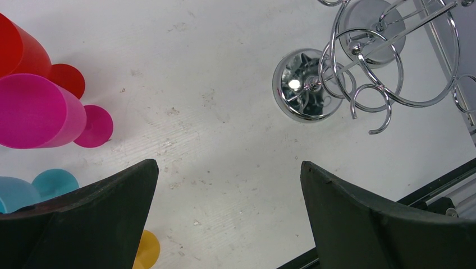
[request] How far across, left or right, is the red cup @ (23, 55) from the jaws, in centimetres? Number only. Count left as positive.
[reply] 23
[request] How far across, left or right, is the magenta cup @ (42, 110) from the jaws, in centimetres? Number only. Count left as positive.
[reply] 21
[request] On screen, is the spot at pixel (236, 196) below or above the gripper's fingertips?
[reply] Below
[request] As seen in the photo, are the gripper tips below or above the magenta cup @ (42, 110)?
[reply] Below
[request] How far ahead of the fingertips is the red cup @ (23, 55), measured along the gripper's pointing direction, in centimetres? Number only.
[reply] 15
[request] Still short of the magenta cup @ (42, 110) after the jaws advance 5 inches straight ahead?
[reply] No
